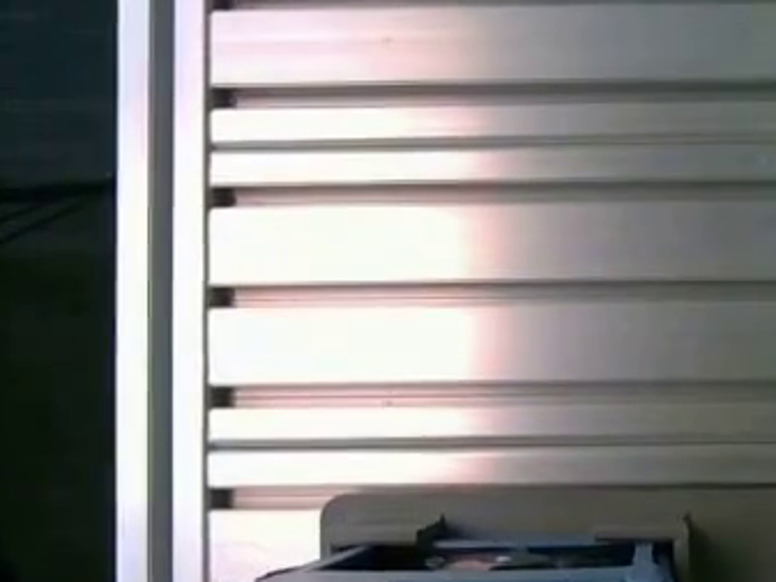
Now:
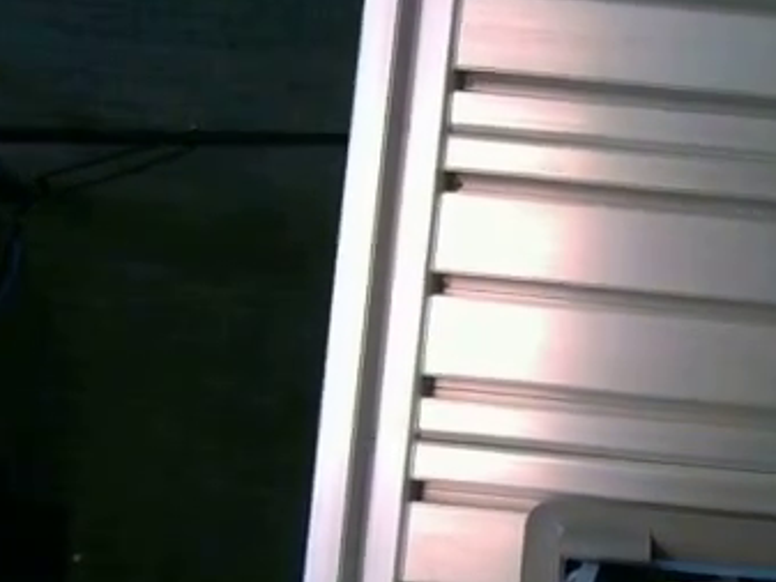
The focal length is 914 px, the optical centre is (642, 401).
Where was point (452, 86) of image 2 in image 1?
[211, 104]
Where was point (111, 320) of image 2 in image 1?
[36, 378]
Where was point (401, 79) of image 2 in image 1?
[161, 104]
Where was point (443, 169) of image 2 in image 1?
[210, 186]
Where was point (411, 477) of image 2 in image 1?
[209, 486]
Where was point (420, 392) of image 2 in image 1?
[210, 403]
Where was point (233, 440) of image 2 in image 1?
hidden
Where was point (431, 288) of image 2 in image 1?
[212, 302]
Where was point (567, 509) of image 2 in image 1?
[360, 500]
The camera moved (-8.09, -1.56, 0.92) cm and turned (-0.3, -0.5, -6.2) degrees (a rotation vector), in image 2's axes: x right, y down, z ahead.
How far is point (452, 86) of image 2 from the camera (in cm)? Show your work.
Match in image 1: (211, 104)
Lens distortion: small
With the camera's turn undone = (211, 104) rotated by (0.3, 0.5, 6.2) degrees = (255, 56)
Parallax in x = 255 − 452 = -197 px
Pixels from centre = 255 − 642 = -387 px
Depth = (focal length × move right − pixels from centre × move ahead) ÷ parallax = (914 × (-8.09) − (-387) × 0.92) ÷ (-197) = (-7394.26 − (-356.04)) ÷ (-197) = -7038.22 ÷ (-197) = 35.7 cm
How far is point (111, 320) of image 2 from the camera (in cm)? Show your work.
Match in image 1: (36, 378)
Lens distortion: too large to triangulate
Depth ≈ 116.0 cm
